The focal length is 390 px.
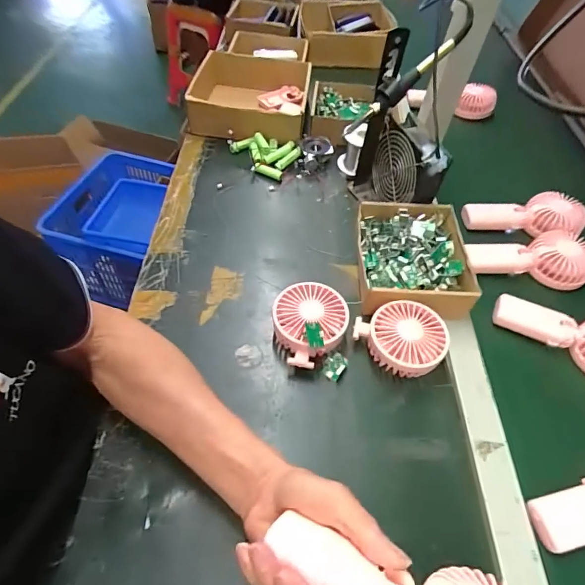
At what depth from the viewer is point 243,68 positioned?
793 millimetres

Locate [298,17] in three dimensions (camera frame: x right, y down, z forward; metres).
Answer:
(0.014, -0.677, 0.970)

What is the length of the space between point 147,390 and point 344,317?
0.738ft

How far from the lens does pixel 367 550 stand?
0.828 feet

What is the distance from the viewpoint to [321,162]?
683 millimetres

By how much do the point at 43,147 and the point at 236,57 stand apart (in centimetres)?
71.9

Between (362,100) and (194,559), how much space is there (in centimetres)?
76.0

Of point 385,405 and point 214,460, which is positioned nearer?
point 214,460

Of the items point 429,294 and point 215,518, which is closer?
point 215,518

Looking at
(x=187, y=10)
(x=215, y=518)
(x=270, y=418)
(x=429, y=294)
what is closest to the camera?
(x=215, y=518)

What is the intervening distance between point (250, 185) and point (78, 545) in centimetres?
51.6

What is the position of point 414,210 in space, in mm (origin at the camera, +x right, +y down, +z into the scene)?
(173, -116, 558)

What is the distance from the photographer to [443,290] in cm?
48.1

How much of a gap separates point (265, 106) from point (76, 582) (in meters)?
0.767

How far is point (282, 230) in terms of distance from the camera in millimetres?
606

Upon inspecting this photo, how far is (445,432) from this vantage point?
1.378 feet

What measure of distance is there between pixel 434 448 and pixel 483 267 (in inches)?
10.78

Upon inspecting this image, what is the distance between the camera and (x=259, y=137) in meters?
0.678

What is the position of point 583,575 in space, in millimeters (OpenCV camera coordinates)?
(436, 424, 590)

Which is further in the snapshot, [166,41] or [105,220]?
[166,41]

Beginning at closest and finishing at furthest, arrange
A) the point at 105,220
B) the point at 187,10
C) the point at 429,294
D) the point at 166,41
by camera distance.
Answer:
1. the point at 429,294
2. the point at 105,220
3. the point at 187,10
4. the point at 166,41

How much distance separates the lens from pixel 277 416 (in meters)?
0.429

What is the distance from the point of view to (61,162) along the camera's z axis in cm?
112.8
